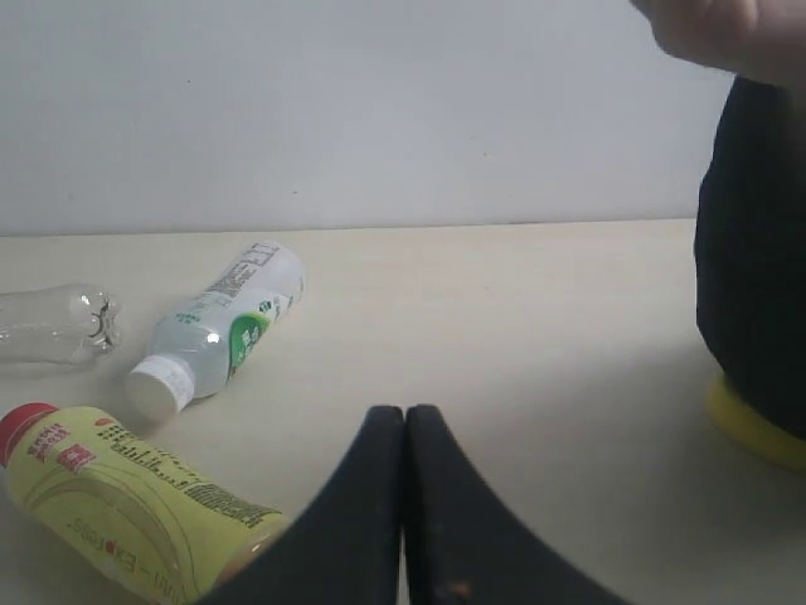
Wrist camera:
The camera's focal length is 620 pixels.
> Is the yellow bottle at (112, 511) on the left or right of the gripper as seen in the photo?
left
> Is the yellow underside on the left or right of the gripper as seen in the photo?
right
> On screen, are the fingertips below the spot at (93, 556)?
no
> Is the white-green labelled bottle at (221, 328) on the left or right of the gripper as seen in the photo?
left
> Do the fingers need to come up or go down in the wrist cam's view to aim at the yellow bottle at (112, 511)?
down
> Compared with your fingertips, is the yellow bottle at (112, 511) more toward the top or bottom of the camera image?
bottom
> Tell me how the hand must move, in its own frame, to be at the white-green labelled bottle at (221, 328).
12.3 cm left, 11.4 cm down, 29.7 cm forward
